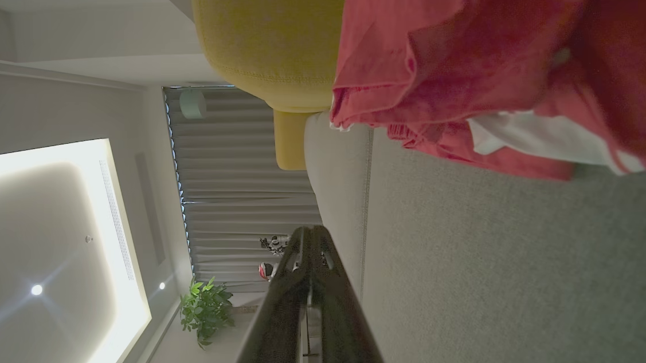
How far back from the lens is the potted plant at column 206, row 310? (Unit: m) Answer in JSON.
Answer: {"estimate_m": 3.25}
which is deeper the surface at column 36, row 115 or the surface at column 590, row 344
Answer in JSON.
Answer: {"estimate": "surface at column 36, row 115"}
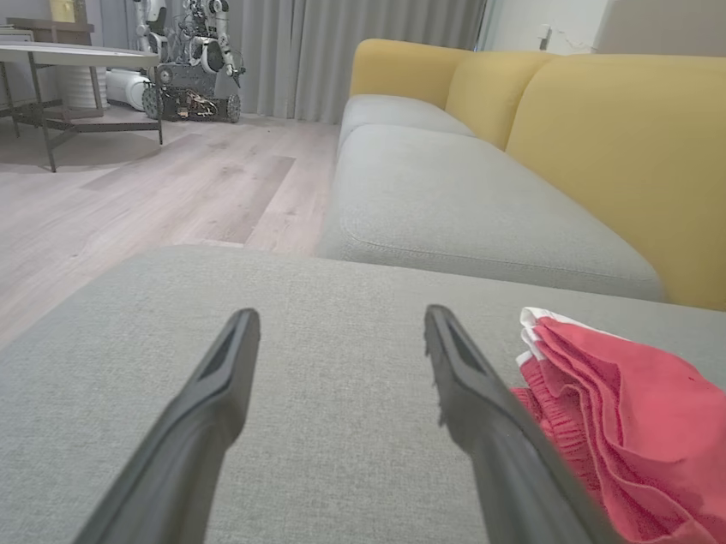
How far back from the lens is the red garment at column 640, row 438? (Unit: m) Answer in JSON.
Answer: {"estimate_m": 0.22}
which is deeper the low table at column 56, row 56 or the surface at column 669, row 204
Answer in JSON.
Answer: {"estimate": "low table at column 56, row 56"}
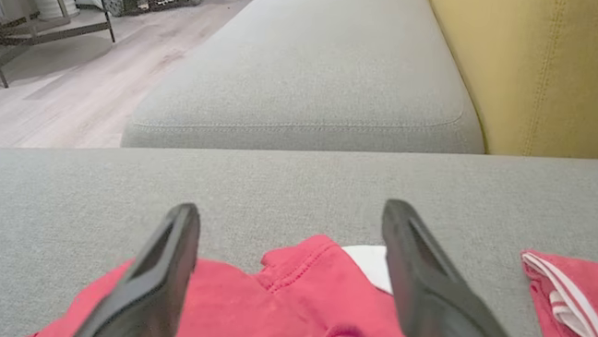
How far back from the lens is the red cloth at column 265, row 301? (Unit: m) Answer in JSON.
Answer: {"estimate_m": 0.25}
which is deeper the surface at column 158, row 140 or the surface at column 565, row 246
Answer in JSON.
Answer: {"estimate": "surface at column 158, row 140"}
